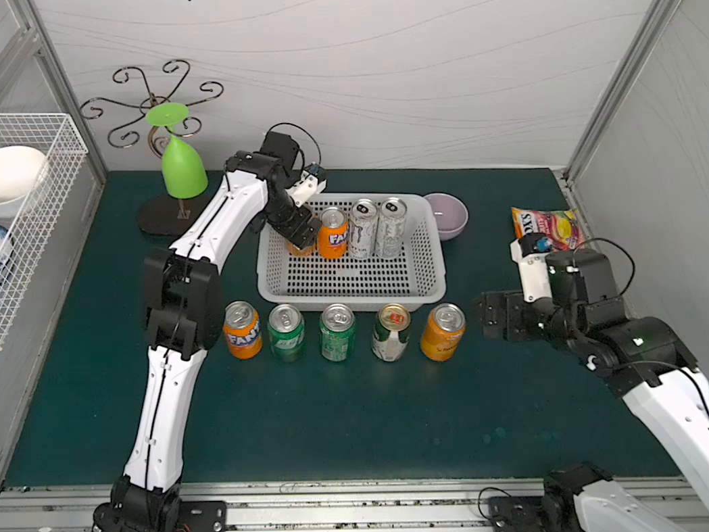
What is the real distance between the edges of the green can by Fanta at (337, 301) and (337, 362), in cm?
11.7
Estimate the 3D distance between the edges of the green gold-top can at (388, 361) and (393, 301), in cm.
12.0
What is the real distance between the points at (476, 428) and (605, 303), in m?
0.396
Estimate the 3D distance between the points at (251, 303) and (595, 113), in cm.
89.8
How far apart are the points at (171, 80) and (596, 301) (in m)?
0.806
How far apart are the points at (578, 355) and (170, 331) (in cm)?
48.4
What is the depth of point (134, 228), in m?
1.133
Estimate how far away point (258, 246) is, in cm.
97.2
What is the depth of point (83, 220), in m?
1.183
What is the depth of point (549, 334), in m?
0.622
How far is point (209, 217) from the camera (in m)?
0.665
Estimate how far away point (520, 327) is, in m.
0.677
